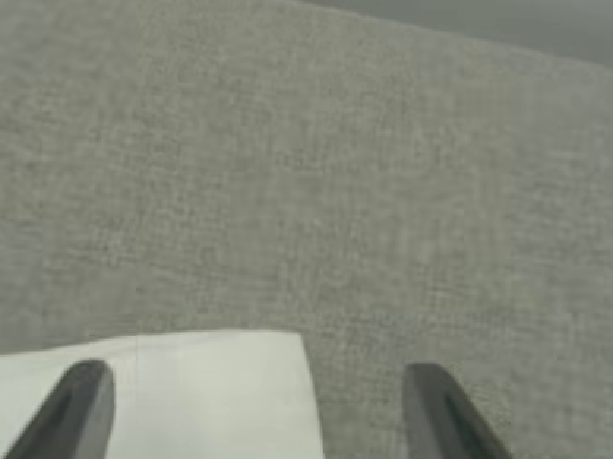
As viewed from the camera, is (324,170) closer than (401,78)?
Yes

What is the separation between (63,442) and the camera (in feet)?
0.28

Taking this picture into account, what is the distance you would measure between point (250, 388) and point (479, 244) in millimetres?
61

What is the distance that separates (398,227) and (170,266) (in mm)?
50

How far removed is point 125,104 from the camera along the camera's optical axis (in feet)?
0.55

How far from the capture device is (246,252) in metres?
0.15

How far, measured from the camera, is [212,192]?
15.6 cm

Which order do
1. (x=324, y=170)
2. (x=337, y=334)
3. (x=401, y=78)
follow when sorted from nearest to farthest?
(x=337, y=334), (x=324, y=170), (x=401, y=78)

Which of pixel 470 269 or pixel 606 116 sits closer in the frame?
pixel 470 269

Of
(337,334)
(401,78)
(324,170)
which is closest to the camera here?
(337,334)

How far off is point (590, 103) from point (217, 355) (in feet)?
0.39

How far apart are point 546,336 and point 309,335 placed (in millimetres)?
48

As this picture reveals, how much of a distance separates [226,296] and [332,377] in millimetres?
26

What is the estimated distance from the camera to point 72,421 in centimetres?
8.7

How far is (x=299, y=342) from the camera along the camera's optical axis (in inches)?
5.36

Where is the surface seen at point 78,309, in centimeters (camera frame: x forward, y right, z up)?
(13.4, -4.4, -1.5)

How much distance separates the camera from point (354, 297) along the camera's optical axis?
14.5 centimetres

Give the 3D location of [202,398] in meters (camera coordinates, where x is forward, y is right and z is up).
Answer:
(0.125, -0.018, -0.030)

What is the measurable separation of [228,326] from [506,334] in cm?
5.5

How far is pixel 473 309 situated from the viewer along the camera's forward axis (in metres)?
0.15

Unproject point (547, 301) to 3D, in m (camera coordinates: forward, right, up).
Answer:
(0.152, 0.049, -0.015)

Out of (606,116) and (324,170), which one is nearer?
(324,170)

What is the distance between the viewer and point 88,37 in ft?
0.58
